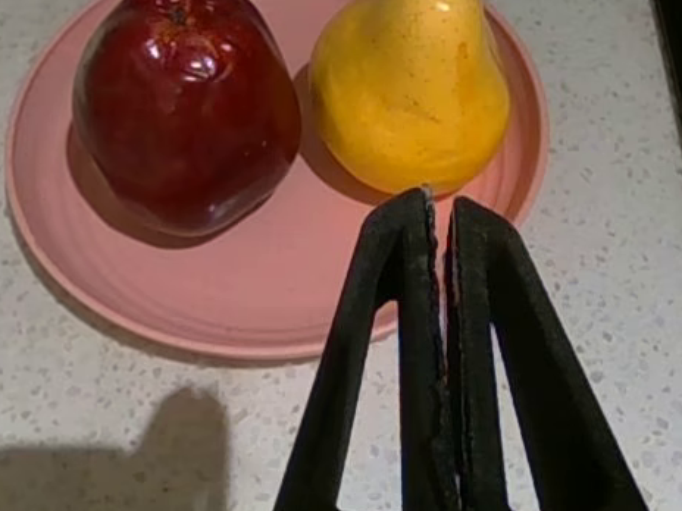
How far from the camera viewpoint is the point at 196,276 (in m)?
0.345

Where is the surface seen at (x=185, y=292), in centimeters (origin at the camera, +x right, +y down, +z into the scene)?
(-5.6, 1.3, 34.2)

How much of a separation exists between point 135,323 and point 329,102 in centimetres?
10.2

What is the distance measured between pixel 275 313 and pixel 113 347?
5.8 centimetres

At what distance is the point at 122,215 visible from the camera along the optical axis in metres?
0.354

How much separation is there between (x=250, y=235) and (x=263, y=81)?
0.067 metres

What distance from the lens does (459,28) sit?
0.303 m

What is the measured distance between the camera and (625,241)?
35.8 cm

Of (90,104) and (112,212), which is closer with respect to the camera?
(90,104)

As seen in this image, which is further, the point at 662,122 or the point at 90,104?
the point at 662,122

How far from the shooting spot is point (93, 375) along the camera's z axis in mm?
331

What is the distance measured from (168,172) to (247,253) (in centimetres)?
5.4

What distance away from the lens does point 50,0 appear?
43.0 centimetres

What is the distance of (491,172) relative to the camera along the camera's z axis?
0.362m

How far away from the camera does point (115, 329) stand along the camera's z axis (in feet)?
1.118

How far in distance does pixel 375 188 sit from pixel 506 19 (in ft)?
0.337

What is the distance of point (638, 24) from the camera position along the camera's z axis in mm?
420

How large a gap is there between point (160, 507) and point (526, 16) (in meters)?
0.260

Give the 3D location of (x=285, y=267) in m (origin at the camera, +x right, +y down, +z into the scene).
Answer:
(-0.020, 0.005, 0.346)

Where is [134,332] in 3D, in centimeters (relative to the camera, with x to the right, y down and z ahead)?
(-7.4, 2.7, 34.0)
